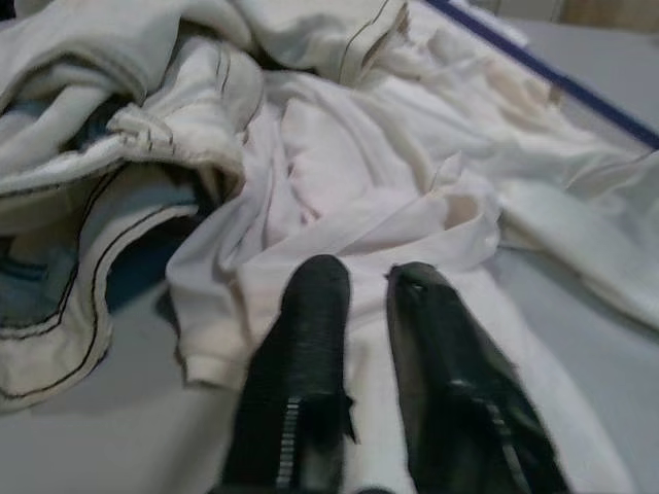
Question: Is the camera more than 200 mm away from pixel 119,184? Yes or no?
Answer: no

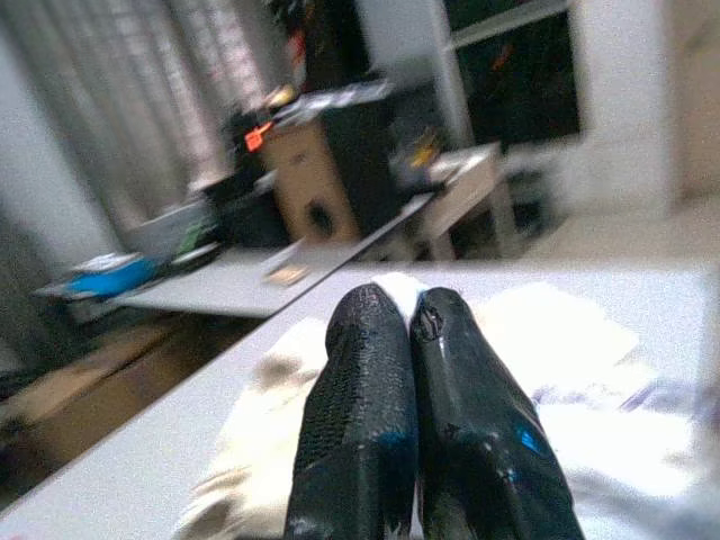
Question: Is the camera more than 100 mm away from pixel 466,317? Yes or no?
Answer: no

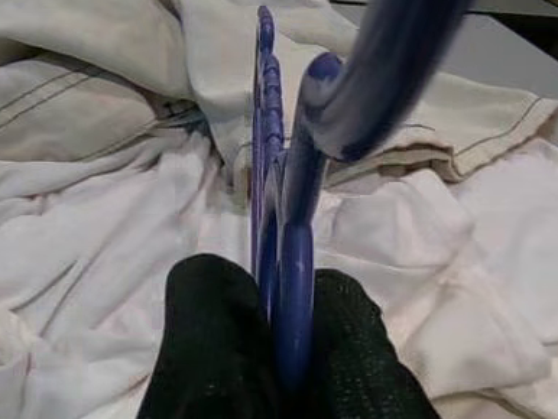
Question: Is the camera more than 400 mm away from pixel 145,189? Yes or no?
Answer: no

